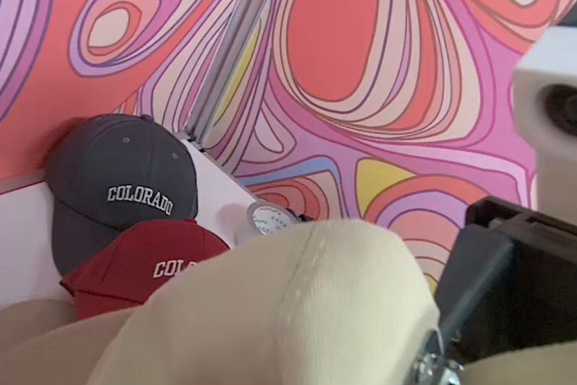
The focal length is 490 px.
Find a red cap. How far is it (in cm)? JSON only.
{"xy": [155, 248], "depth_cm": 49.9}
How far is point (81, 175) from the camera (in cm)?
57.7
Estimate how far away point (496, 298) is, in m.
0.188
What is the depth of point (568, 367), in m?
0.132
